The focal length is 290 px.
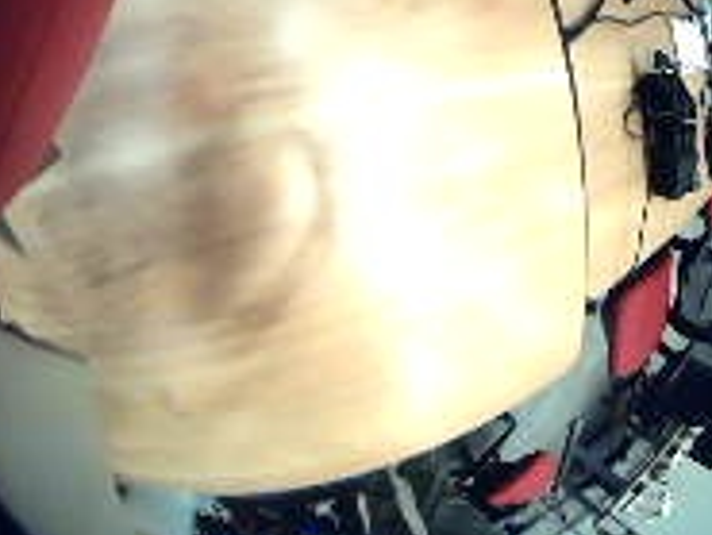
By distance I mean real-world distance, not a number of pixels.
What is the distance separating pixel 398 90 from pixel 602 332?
2084mm

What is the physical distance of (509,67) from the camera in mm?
160

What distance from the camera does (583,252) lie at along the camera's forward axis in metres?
0.238

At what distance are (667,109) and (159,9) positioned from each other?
1.828ft

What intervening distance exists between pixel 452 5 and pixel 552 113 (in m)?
0.124

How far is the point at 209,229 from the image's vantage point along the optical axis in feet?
0.570

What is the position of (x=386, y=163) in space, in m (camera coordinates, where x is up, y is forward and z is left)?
(0.064, 0.175, -0.019)

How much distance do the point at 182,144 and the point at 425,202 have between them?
0.159 metres

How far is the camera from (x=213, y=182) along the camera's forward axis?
0.537ft

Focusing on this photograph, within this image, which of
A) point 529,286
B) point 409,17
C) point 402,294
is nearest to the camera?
point 409,17

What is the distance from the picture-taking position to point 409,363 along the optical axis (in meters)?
0.237

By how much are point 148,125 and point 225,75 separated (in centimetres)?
5.8

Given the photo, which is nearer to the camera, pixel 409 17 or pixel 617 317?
pixel 409 17

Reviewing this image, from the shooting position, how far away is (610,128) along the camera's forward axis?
245mm

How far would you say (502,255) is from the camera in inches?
8.54

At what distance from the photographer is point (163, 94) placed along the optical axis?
0.454ft

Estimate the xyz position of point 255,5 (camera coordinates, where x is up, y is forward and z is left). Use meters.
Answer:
(0.148, 0.124, 0.070)

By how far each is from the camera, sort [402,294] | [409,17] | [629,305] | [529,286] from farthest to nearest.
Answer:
[629,305] → [529,286] → [402,294] → [409,17]

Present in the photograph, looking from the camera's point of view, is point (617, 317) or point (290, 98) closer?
point (290, 98)

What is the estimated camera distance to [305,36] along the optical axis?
5.37 inches

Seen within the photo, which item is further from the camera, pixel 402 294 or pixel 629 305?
pixel 629 305

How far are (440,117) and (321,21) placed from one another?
0.334ft

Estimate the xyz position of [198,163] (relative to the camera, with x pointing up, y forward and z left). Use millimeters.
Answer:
(55, 158, 97)
